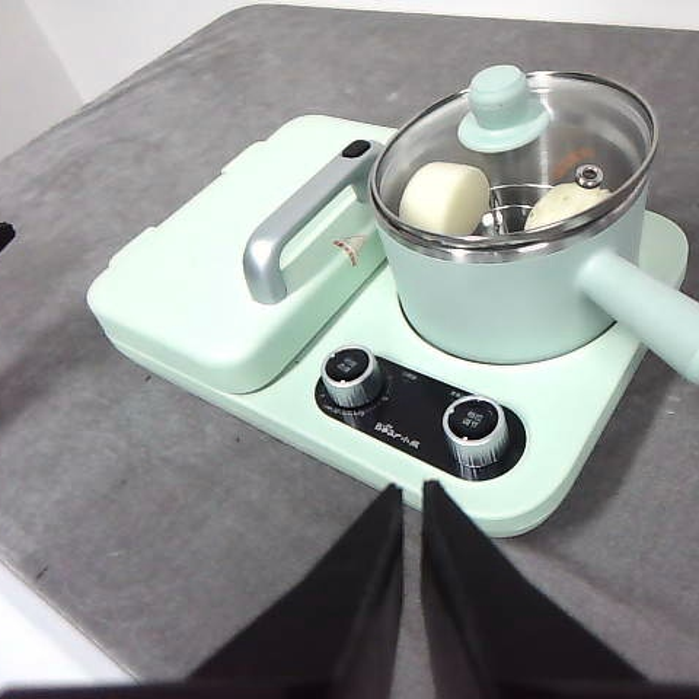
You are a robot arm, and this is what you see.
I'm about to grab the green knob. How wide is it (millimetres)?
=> 42
